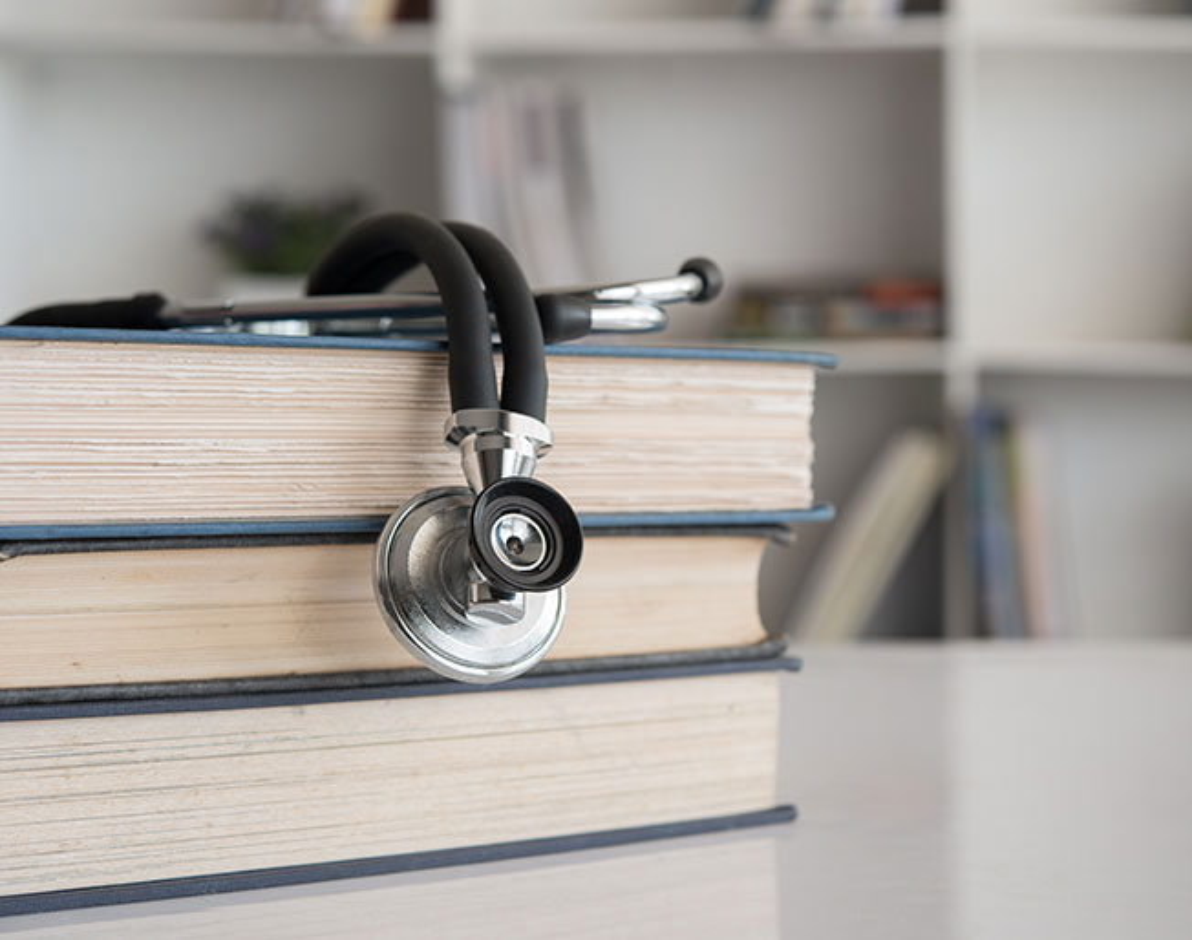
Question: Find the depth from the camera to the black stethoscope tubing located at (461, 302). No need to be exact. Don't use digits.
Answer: Fifty centimetres.

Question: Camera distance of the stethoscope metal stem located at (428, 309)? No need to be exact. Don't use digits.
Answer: Fifty-five centimetres.

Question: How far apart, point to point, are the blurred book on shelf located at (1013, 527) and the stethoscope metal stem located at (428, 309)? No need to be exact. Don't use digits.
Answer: One hundred twenty centimetres.

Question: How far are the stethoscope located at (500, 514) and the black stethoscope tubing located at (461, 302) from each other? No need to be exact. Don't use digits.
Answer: Six centimetres.

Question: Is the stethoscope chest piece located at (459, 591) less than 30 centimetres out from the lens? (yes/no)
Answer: No.

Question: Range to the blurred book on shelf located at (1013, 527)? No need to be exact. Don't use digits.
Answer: One hundred sixty-nine centimetres.

